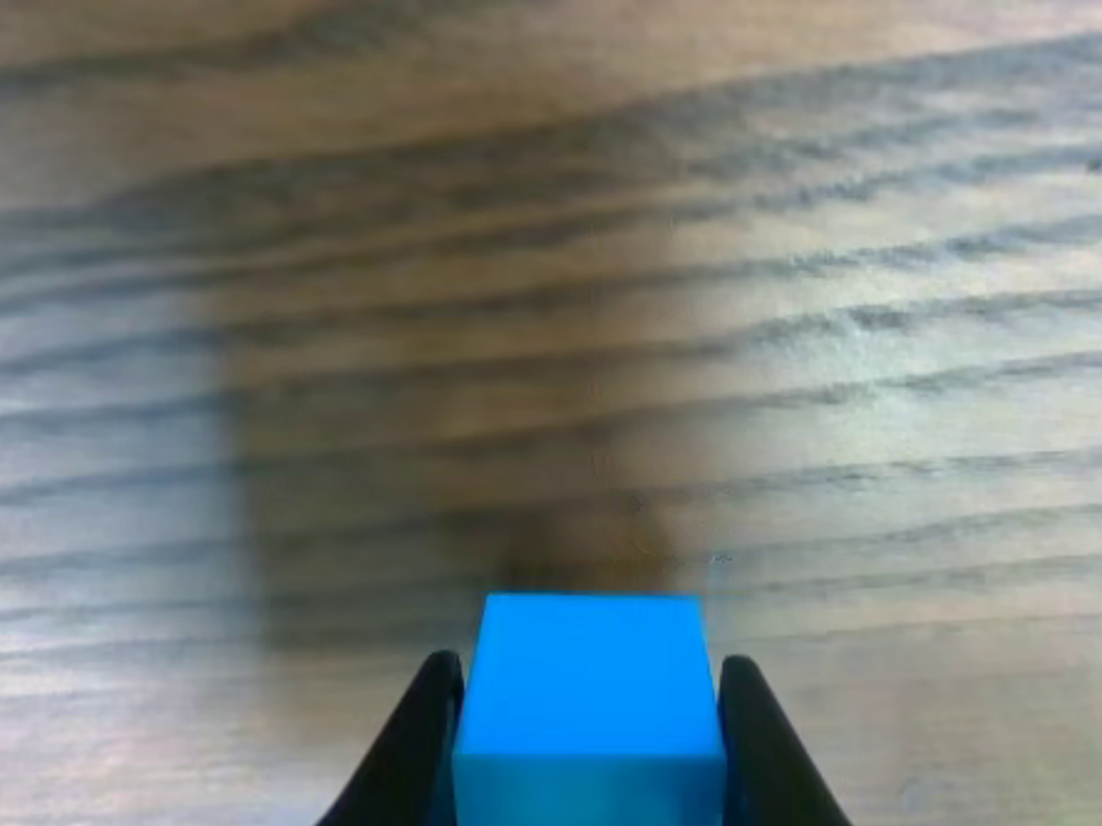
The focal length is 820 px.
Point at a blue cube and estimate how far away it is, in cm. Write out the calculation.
Location: (591, 752)
Edge pixels: (457, 742), (721, 742)
Size in the image = 721 - 457 = 264 px
Actual size ~ 2.4 cm
Distance from the camera = focal length * actual size / size in the image = 820 * 2.4 / 264 = 7.5 cm
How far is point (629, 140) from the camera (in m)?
0.085
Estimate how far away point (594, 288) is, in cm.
9.2
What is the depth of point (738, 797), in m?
0.075
